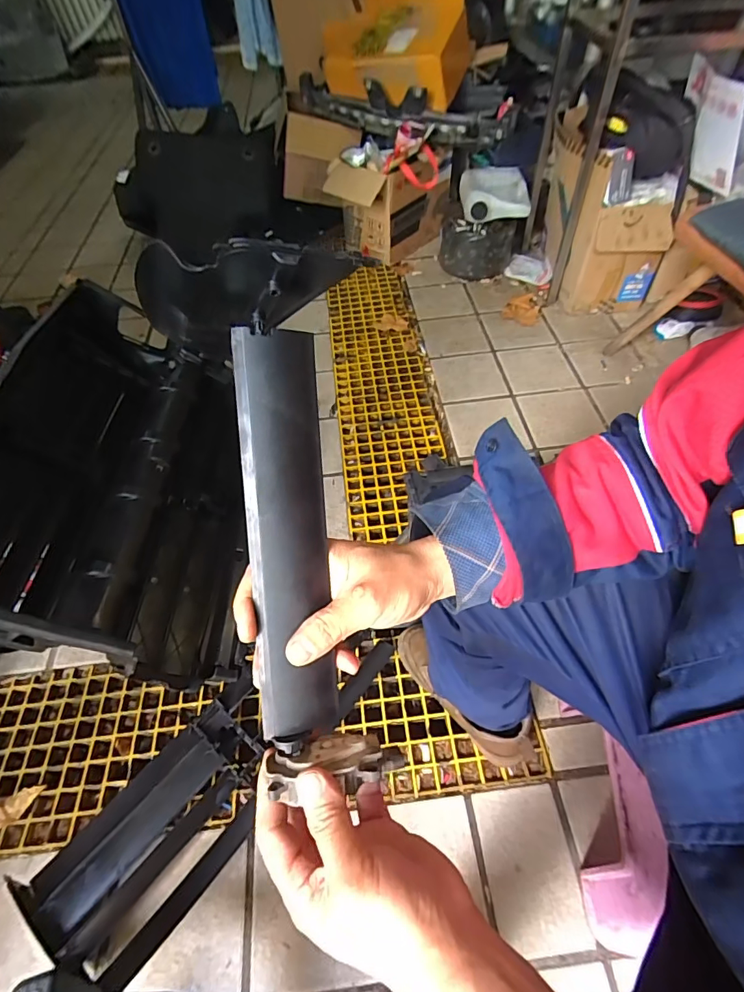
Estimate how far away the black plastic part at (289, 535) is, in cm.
31.4
